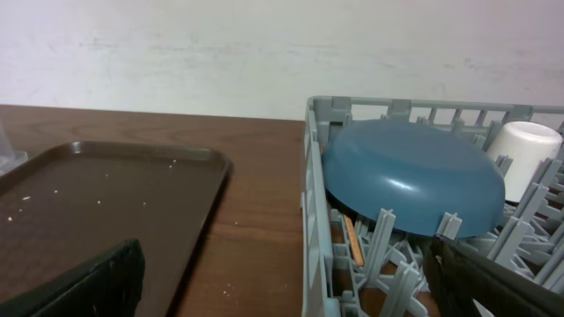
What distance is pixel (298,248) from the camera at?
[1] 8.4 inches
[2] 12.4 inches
2
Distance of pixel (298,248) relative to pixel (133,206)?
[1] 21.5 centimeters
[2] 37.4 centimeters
1
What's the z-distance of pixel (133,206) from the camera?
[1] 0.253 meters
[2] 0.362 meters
2
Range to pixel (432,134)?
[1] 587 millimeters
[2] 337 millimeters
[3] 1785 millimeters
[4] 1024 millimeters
2
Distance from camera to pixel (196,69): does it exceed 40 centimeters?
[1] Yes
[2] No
1
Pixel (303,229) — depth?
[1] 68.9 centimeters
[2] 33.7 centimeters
2
